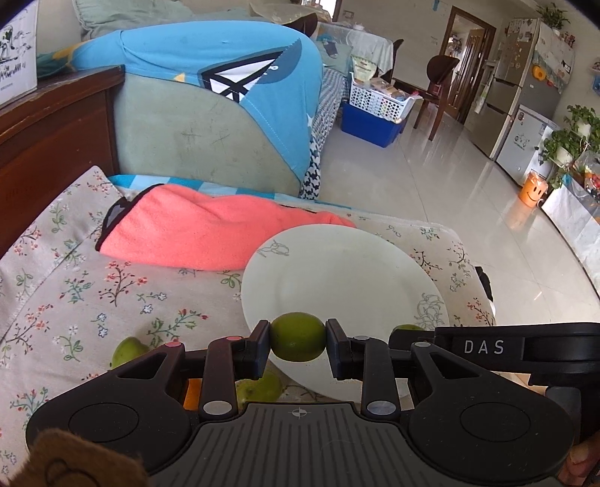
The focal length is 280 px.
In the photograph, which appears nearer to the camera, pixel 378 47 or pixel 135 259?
pixel 135 259

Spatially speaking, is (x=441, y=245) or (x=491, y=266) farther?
(x=491, y=266)

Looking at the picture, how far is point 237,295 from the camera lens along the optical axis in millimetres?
255

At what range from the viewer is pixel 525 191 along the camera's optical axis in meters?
1.647

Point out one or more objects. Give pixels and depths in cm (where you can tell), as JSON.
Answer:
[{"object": "white plate", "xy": [337, 270], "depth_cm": 29.2}, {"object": "floral cloth", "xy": [75, 285], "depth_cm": 21.7}, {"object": "dark wooden cabinet", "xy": [48, 127]}, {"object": "blue cover", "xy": [232, 82], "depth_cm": 30.1}, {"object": "round green fruit", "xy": [298, 336], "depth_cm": 13.6}, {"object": "pink towel", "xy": [210, 229], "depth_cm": 27.5}]

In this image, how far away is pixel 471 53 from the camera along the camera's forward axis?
317.6cm

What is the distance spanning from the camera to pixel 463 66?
342.3 cm

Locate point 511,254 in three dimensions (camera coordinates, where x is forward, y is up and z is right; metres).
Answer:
(1.065, 0.021, 1.007)

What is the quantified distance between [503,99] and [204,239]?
3309 millimetres

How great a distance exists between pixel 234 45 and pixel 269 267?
28.0 cm

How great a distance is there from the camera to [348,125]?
1630mm

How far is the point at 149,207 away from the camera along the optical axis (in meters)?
0.270

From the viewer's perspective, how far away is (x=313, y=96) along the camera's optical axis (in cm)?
32.7

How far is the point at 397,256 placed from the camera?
31.6 centimetres

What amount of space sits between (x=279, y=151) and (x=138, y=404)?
357 mm

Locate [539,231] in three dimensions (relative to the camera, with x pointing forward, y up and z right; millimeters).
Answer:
(1395, 192, 1630)

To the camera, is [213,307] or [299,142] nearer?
[213,307]

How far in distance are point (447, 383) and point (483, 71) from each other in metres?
5.004
